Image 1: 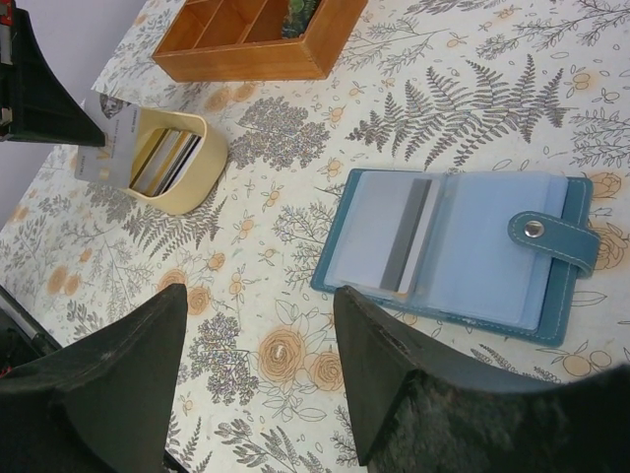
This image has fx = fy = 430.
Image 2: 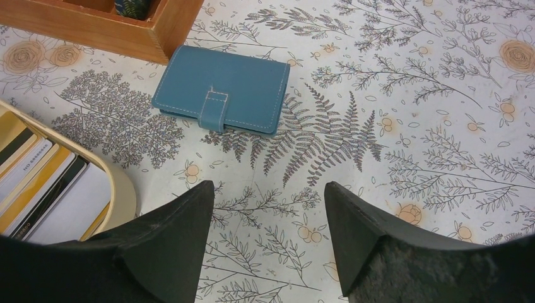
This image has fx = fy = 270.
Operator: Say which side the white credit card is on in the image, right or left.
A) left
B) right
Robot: A
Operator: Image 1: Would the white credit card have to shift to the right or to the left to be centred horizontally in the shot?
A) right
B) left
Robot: A
